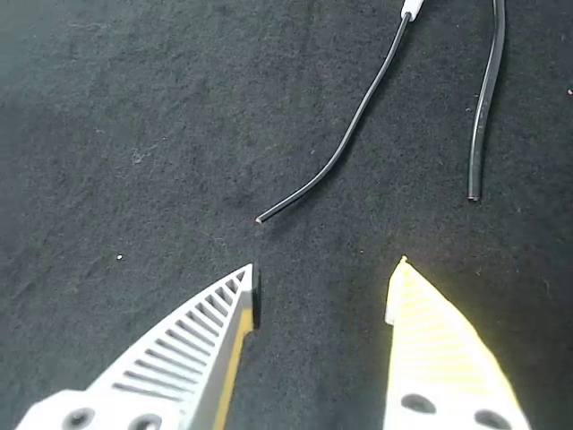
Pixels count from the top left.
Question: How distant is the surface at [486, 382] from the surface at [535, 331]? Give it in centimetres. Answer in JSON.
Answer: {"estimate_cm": 9.0}

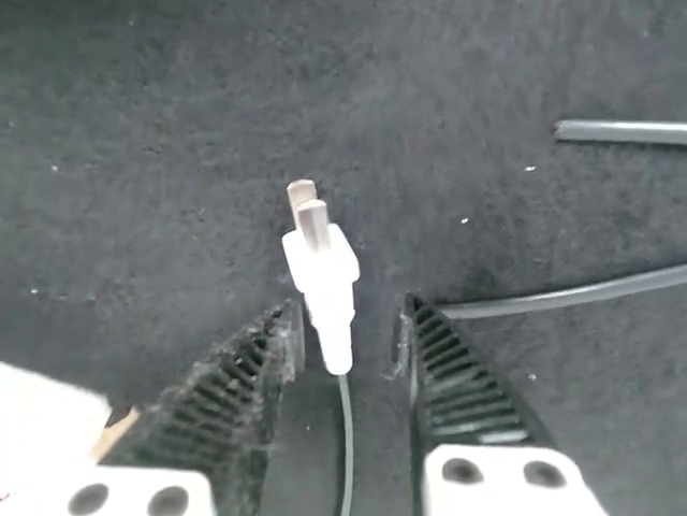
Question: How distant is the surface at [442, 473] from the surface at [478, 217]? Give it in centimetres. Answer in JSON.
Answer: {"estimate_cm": 6.8}

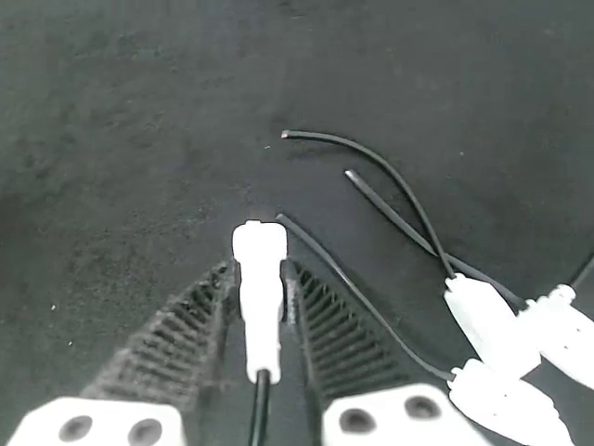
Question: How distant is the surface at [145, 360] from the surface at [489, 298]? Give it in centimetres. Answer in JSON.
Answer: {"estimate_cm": 18.0}

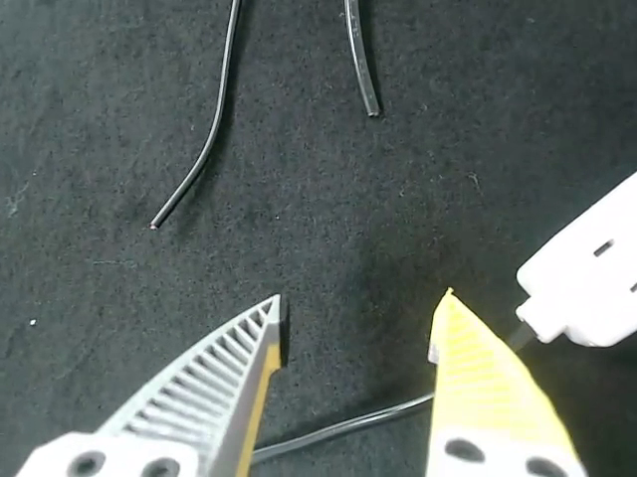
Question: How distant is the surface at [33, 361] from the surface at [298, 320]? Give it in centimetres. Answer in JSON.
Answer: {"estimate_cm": 11.3}

